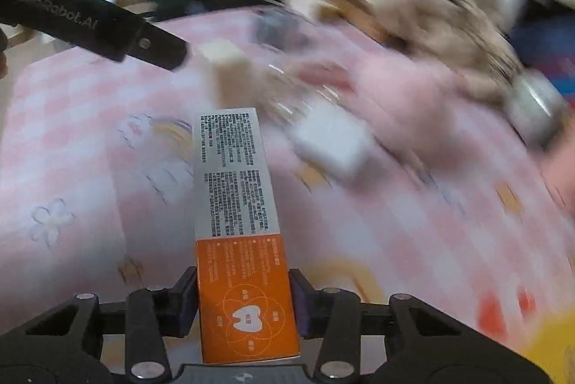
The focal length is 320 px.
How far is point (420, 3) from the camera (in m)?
0.288
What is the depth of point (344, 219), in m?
0.219
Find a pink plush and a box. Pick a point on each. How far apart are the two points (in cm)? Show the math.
Pink plush: pixel (402, 96), depth ≈ 20.6 cm
Box: pixel (247, 311), depth ≈ 11.5 cm
Gap across the image ≈ 16.4 cm
Depth gap = 20.6 - 11.5 = 9.1 cm
Total distance = √(gap across the image² + depth gap²) = √(16.4² + 9.1²) = 18.8 cm
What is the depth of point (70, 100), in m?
0.292
